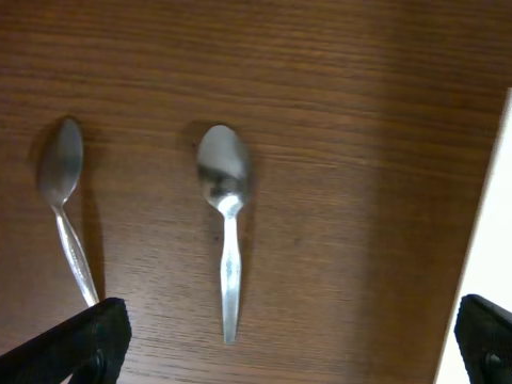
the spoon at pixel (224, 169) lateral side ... left
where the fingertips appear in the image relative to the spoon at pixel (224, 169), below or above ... below
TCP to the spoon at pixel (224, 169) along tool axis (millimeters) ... 97
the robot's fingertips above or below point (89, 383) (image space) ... above
